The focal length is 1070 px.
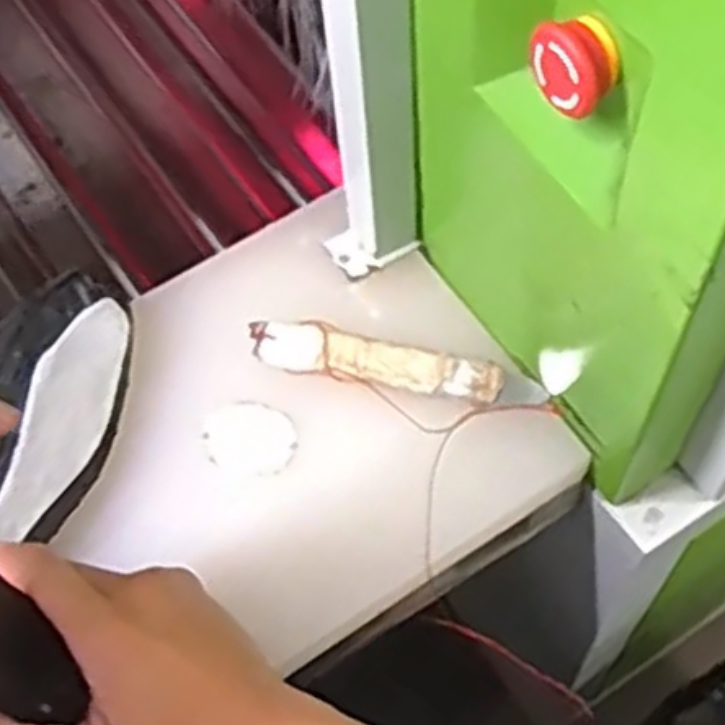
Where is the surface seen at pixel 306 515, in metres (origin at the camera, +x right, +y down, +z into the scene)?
(-0.030, 0.083, 0.574)

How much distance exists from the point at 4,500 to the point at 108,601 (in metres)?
0.09

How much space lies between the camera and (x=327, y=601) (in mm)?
548

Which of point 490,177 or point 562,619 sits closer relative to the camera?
point 490,177

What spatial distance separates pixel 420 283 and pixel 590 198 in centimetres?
18.8

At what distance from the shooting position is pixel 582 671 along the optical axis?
0.84m

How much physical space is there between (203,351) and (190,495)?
0.281 ft

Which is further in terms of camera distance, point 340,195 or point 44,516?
point 340,195

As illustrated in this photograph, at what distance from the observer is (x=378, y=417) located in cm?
59.4

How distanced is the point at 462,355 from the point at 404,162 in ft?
0.36

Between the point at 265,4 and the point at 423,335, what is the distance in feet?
0.83

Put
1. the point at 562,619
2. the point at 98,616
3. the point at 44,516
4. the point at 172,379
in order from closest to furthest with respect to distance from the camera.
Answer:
the point at 98,616 → the point at 44,516 → the point at 172,379 → the point at 562,619

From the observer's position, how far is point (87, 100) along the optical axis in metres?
1.10

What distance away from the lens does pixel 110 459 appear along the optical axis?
0.59m

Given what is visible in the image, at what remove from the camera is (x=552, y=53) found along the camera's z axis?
42.4 cm

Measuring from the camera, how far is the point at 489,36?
0.47m

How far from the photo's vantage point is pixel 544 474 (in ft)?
1.87

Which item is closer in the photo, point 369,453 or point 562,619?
point 369,453

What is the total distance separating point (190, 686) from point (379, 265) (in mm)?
285

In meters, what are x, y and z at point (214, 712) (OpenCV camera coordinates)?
(-0.066, 0.156, 0.469)

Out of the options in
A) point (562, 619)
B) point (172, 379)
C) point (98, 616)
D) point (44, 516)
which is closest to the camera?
point (98, 616)

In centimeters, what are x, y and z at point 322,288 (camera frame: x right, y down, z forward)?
(-2.3, -4.4, 64.3)

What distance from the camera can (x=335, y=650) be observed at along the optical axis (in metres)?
0.57
